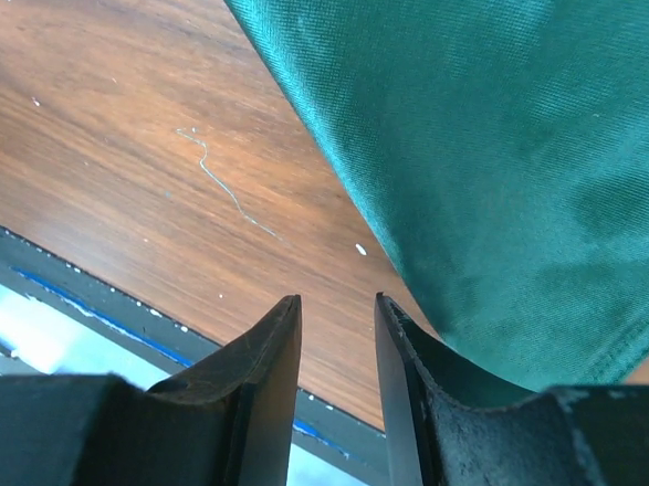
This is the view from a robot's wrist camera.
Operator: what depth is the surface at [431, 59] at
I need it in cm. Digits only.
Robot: 9.3
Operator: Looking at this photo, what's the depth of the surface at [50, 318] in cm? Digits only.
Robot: 45.1
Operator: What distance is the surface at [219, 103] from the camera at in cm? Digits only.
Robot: 14.0
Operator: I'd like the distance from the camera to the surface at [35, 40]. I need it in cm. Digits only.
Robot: 16.0
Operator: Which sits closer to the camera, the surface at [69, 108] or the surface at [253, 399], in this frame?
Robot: surface at [253, 399]
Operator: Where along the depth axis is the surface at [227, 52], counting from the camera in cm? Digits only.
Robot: 12.5
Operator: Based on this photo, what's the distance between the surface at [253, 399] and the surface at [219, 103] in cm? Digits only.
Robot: 10.4
